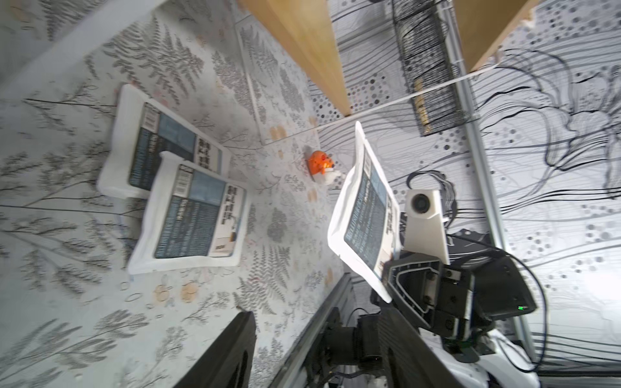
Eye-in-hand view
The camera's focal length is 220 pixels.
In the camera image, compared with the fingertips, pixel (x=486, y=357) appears lower.
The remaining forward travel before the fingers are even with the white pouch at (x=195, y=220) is 12cm.
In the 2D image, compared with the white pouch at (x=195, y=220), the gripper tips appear lower.
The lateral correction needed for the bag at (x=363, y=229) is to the right.
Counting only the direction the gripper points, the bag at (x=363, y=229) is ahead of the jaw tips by 7cm.
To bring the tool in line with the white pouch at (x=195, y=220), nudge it left.
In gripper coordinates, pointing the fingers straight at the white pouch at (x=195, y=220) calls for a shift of 12cm to the left and 3cm down.
